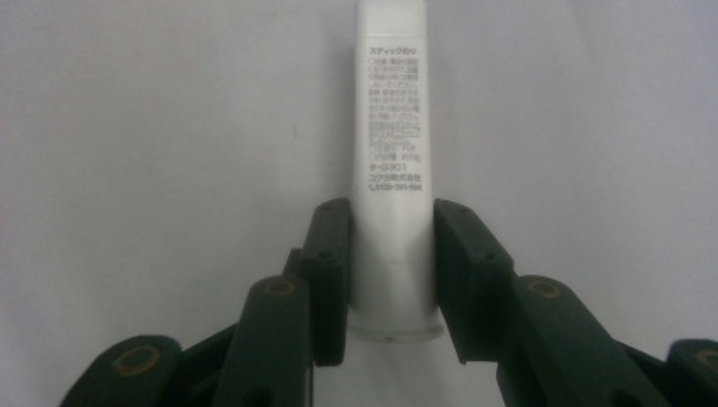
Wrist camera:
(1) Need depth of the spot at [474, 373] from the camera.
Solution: It's 12.3 cm away.
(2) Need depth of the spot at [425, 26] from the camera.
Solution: It's 8.4 cm away.
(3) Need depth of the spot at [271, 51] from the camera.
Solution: It's 11.8 cm away.
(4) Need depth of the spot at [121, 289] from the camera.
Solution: It's 11.1 cm away.
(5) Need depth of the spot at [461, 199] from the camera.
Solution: It's 12.4 cm away.
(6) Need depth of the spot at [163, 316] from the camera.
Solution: It's 11.2 cm away.
